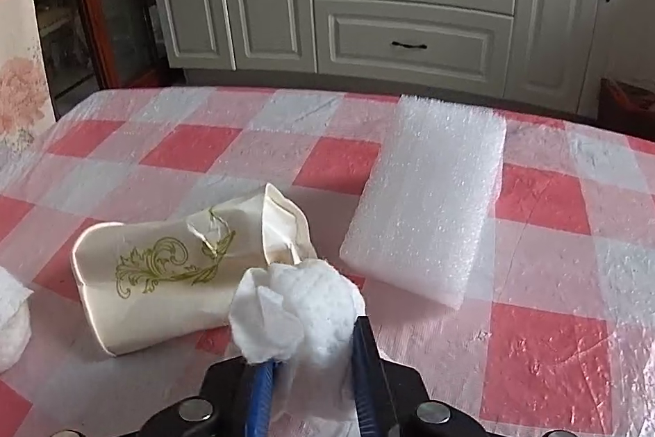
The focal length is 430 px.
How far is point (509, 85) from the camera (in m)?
1.371
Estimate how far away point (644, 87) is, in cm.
112.1
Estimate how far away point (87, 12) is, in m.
1.507
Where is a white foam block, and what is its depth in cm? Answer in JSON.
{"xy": [417, 222], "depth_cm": 16.5}
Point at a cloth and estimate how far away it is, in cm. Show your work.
Pixel: (294, 317)
Opposite edges: (231, 335), (350, 341)
Apparent size = sqrt((350 - 231)**2 + (341 - 335)**2) = 119 px
True size ~ 3.2 cm
Depth = focal length * true size / apparent size = 430 * 3.2 / 119 = 11.6 cm
